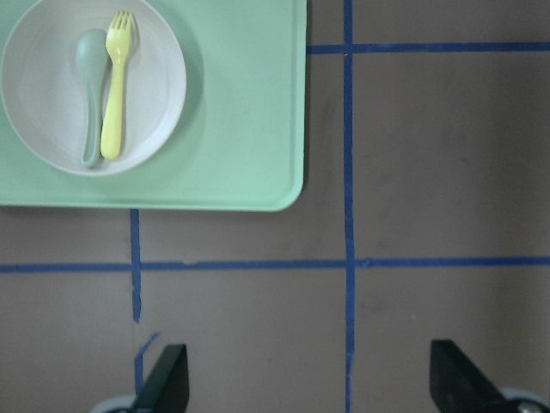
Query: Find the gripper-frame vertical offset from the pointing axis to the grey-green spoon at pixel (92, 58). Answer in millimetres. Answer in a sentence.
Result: The up/down offset of the grey-green spoon at pixel (92, 58) from the tool axis, in the tool frame, is 192 millimetres up.
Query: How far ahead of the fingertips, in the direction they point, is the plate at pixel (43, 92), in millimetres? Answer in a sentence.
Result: The remaining forward travel before the fingers are even with the plate at pixel (43, 92) is 299 millimetres.
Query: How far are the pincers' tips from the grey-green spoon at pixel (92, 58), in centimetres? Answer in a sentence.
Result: The grey-green spoon at pixel (92, 58) lies roughly 41.3 centimetres from the fingertips.
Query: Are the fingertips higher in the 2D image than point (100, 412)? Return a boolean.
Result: True.
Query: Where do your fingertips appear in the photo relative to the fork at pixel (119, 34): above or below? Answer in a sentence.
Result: In the photo, the fingertips are below the fork at pixel (119, 34).
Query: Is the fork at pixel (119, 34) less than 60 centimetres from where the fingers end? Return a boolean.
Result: true
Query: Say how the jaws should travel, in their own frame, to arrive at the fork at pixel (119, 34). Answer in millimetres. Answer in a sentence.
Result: In the gripper's frame, the offset from the fingertips to the fork at pixel (119, 34) is 183 millimetres left, 214 millimetres up and 286 millimetres forward.
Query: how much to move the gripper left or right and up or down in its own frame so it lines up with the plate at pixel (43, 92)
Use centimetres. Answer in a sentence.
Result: The alignment correction needed for the plate at pixel (43, 92) in gripper coordinates is 27.6 centimetres left and 15.6 centimetres up.
